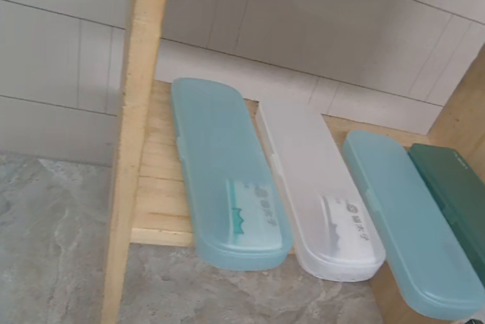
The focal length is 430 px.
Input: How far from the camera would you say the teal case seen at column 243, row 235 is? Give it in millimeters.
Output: roughly 304 mm
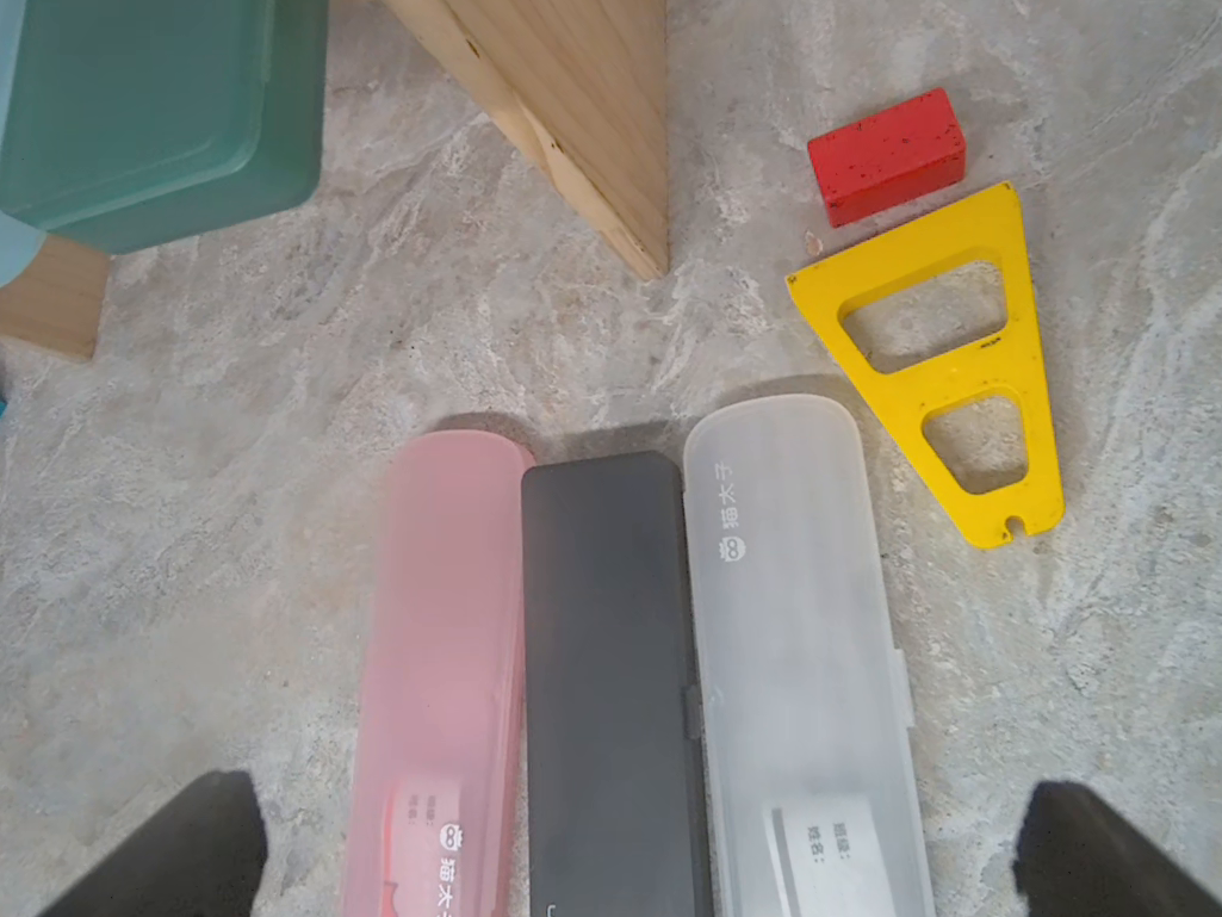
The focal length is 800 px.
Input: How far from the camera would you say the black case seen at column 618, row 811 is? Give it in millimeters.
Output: roughly 314 mm
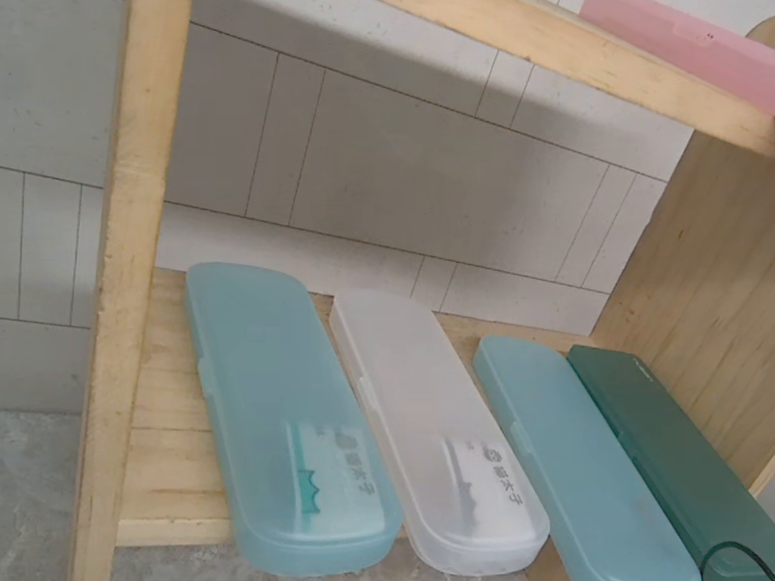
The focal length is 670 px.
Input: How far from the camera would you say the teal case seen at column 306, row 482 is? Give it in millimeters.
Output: roughly 291 mm
